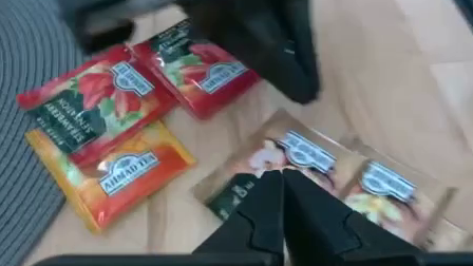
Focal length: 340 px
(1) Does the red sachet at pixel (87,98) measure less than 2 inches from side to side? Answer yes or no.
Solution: no
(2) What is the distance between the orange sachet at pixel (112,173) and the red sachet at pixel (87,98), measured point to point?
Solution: Roughly 2.1 inches.
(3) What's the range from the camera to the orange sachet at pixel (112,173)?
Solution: Maybe 7.3 inches.
